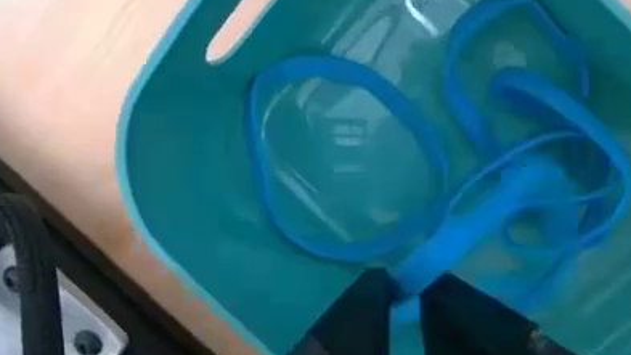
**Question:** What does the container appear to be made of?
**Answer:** The container appears to be made of plastic.

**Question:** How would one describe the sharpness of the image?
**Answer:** Somewhat blurry.

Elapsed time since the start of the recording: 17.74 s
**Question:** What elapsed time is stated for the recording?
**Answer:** 17.74 s

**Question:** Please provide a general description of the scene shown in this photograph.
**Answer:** A teal container with rounded corners rests on a light brown surface and holds several loops of blue, band-like material. Dark gripper tips at the bottom edge of the view appear to be holding part of the blue material. A dark edge and a light grey piece with dark round fasteners are visible in the lower left corner.

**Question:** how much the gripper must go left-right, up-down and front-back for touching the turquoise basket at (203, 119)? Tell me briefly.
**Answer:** 4.7cm to the left, 3.1cm up and 3.0cm forward in the hand's frame.

